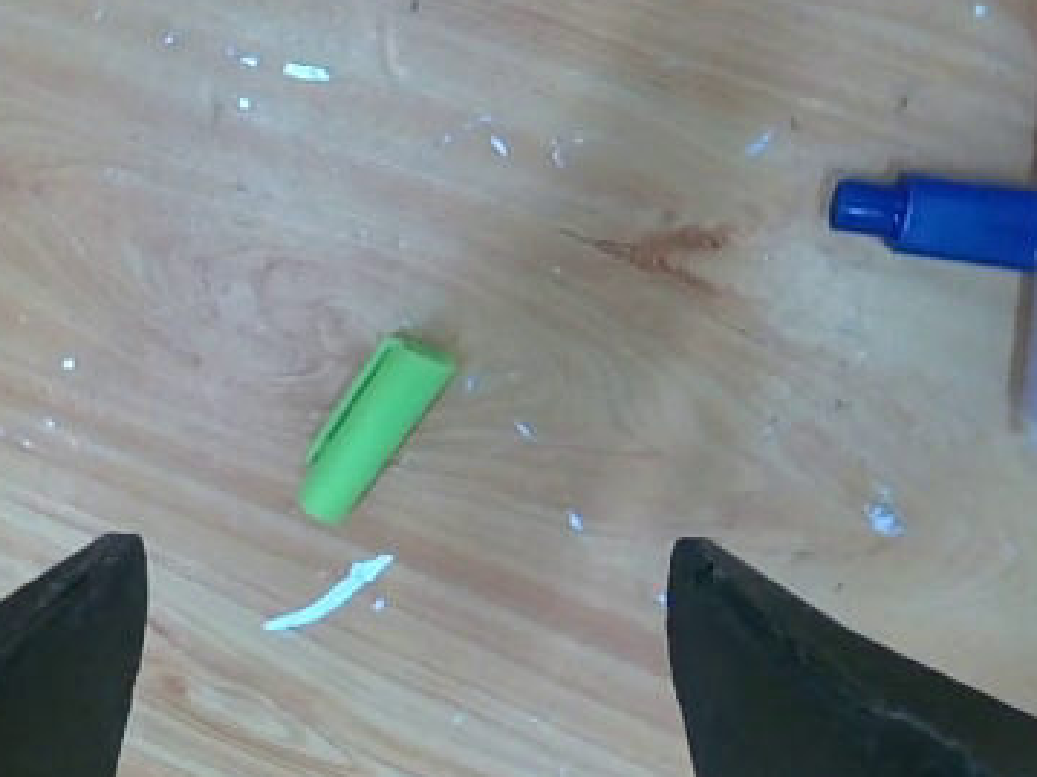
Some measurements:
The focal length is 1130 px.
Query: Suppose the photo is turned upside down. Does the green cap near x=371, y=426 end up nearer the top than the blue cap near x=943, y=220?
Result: yes
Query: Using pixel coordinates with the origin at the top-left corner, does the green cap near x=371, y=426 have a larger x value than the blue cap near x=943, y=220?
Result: no
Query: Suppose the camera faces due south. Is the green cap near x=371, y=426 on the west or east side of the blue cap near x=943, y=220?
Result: east
